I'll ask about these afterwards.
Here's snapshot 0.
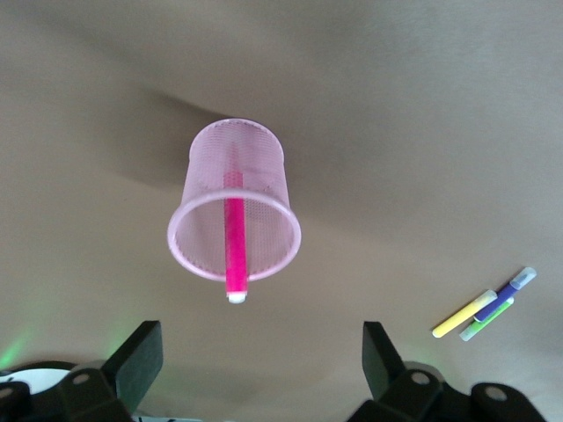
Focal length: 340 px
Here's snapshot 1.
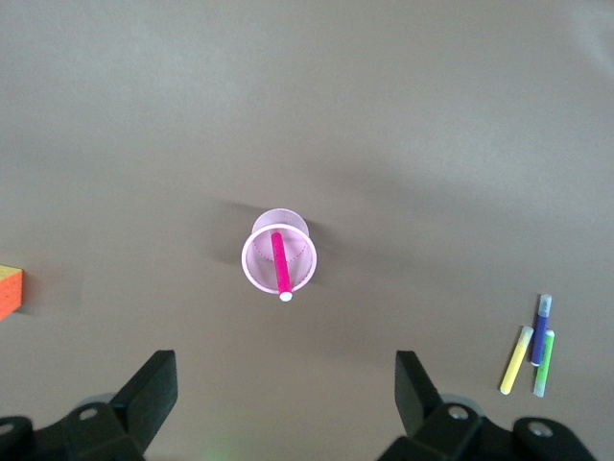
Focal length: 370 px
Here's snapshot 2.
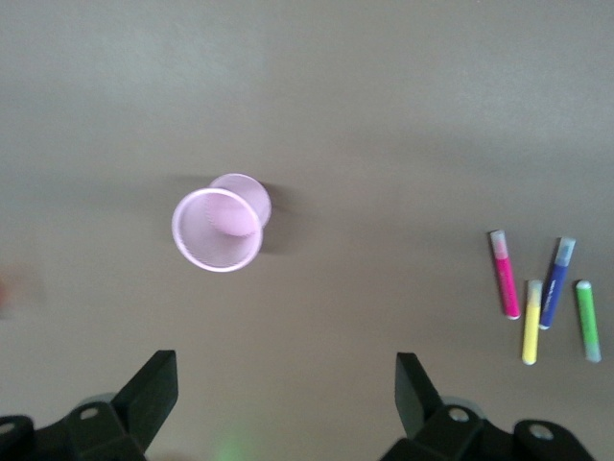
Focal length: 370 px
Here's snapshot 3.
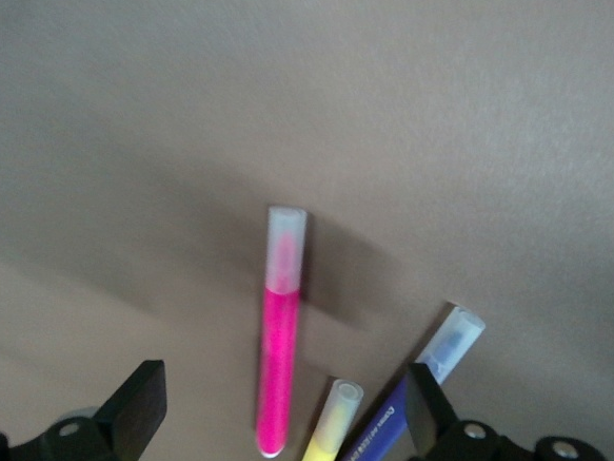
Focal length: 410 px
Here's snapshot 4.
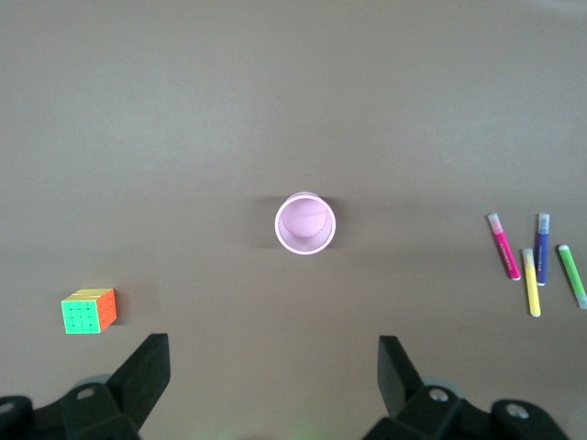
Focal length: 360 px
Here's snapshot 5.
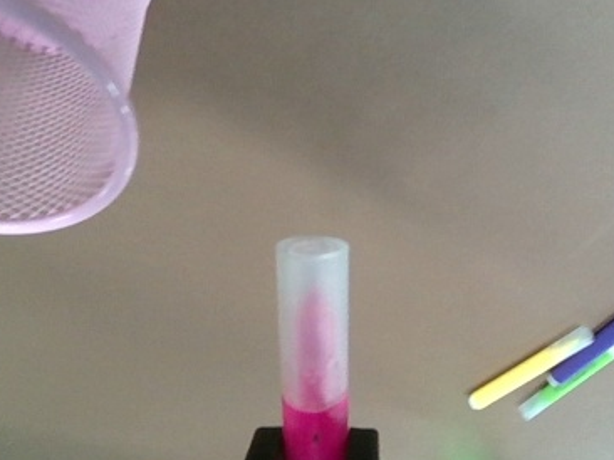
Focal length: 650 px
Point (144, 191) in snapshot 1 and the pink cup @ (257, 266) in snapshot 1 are 18.9 centimetres apart.
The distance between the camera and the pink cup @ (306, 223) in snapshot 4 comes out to 62.4 centimetres.
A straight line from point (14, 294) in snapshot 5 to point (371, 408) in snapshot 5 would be 31.3 centimetres long.
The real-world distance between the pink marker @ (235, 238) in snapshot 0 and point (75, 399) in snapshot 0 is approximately 14.8 centimetres.
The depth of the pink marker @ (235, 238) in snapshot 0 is 23.6 centimetres.
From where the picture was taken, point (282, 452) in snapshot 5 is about 15.1 centimetres away.
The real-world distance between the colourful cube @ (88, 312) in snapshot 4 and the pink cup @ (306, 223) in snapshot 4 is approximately 39.8 centimetres.
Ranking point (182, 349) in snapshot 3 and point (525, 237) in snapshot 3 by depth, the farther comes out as point (182, 349) in snapshot 3.
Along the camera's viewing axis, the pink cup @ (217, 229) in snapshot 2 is 47.2 centimetres out.
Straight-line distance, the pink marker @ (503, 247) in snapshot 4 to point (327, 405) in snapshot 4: 44.3 centimetres.
